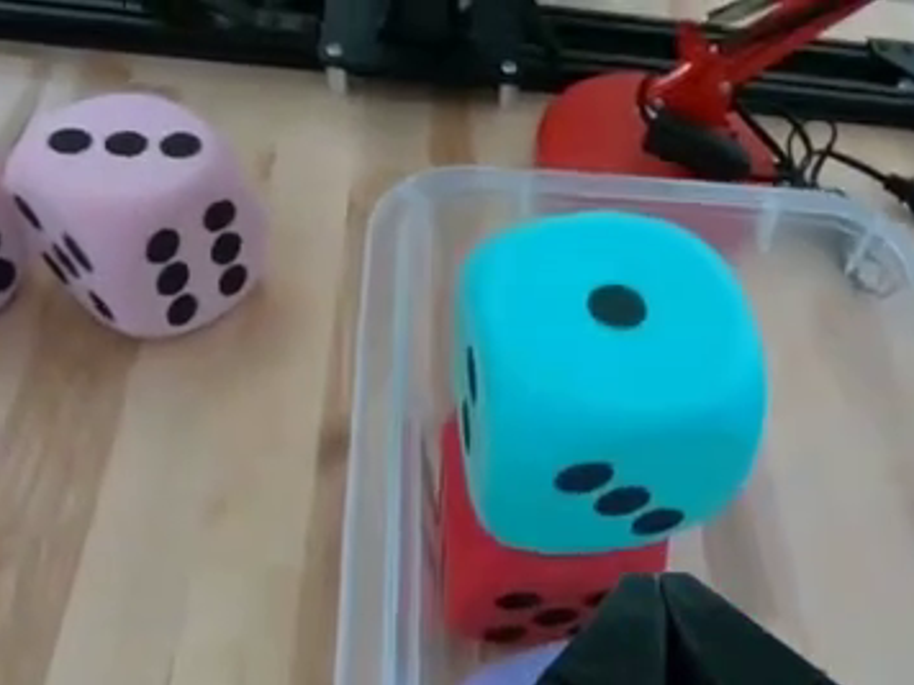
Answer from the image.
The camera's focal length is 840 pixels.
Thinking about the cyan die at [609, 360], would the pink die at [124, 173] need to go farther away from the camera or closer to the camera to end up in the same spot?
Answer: closer
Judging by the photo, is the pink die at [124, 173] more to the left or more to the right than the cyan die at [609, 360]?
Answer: left
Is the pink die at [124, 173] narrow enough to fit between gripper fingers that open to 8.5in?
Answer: yes
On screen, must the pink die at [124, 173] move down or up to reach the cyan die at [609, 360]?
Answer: down
